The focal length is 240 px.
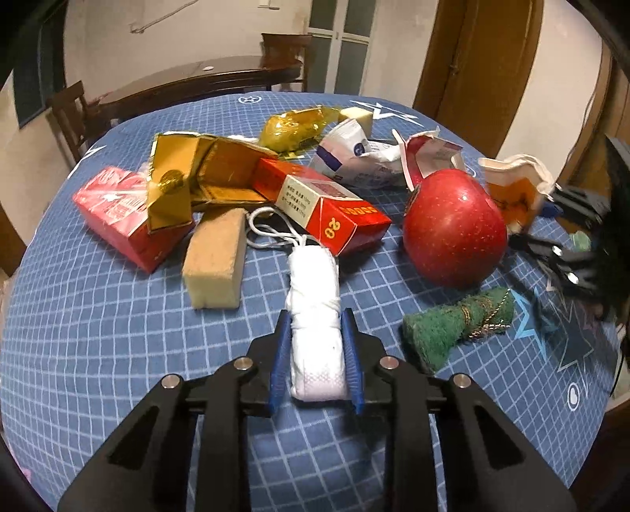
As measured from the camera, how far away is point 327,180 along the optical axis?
0.558 ft

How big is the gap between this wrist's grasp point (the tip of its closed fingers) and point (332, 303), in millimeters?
23

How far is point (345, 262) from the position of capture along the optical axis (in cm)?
16.3

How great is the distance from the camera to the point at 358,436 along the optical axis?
9.5cm

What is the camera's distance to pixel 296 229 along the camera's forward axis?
0.535ft

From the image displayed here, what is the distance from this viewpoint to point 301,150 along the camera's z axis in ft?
0.839

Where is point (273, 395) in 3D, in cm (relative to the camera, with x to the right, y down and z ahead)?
(-1.4, 4.2, 6.8)

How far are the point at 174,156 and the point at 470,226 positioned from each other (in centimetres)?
16.6

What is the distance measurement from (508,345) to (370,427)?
0.121 metres

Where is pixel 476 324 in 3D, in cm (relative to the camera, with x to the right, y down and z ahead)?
(9.6, 3.7, 12.1)

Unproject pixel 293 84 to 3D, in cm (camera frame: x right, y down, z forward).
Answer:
(-21.6, -158.4, 172.7)

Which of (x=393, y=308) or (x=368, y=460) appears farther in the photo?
(x=393, y=308)

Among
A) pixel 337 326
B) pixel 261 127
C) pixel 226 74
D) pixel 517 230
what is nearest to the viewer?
pixel 337 326

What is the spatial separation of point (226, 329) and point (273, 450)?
70mm

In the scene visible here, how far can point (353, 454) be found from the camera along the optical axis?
0.089 m

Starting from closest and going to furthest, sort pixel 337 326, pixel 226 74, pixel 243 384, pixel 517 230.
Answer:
pixel 243 384 → pixel 337 326 → pixel 517 230 → pixel 226 74

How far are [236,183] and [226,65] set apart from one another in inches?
45.33

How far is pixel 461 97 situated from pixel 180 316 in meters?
2.351

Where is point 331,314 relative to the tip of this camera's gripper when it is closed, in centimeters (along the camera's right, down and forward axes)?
(0.7, -1.0, -1.9)

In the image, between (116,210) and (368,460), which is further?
(116,210)

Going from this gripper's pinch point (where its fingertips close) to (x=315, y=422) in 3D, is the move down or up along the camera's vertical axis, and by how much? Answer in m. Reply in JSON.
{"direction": "down", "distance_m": 0.042}

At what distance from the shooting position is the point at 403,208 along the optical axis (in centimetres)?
21.1

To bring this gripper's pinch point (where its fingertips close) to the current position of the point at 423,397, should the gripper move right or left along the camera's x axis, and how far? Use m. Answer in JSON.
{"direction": "right", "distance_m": 0.032}

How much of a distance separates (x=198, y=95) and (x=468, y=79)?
201.0 centimetres

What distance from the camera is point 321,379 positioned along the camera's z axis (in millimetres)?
94

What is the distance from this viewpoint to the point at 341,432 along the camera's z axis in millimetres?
96
